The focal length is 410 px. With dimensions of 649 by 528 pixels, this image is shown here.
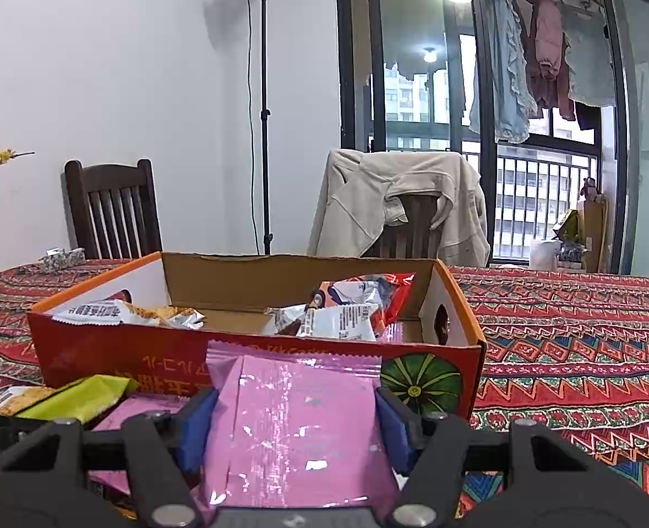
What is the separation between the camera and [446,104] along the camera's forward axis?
79.56 inches

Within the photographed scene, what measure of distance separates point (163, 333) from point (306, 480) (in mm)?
162

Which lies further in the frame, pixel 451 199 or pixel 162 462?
pixel 451 199

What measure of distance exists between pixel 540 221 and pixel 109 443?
414.8 cm

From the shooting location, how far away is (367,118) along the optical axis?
2027 millimetres

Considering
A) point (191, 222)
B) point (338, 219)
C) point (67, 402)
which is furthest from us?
point (191, 222)

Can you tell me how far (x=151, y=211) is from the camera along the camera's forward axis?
3.985 feet

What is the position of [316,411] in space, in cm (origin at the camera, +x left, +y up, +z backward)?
(0.2, -4.7, -12.6)

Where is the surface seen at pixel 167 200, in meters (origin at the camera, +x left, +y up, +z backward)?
(0.571, 0.239, -1.417)

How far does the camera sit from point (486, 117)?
76.17 inches

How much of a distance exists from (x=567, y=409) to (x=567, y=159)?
407.2 cm

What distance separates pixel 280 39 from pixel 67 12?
3.922 ft

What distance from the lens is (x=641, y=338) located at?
37.5 centimetres

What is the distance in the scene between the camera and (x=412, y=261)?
16.88 inches

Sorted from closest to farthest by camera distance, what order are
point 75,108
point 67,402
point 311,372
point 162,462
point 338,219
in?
point 162,462
point 311,372
point 67,402
point 75,108
point 338,219

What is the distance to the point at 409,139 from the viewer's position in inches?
82.17

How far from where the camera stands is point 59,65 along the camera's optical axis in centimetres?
78.5

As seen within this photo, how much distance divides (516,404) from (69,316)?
33.3cm

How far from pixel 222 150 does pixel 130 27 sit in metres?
0.920

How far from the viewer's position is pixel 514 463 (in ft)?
0.221

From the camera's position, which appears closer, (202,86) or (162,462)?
(162,462)

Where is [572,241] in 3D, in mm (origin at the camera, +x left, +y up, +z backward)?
(-2394, 260, -3426)

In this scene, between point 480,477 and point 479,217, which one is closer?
point 480,477
